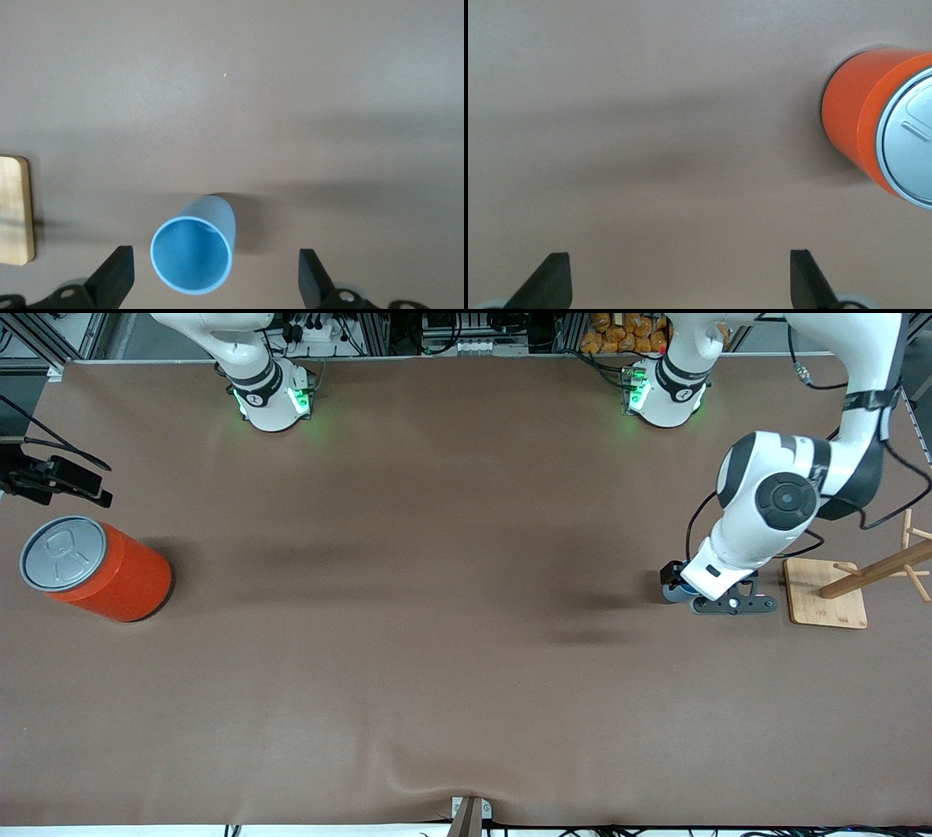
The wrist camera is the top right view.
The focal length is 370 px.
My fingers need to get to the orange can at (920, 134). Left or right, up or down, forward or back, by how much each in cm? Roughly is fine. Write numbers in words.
Right by twenty-four centimetres, up by two centimetres and forward by twenty-three centimetres.
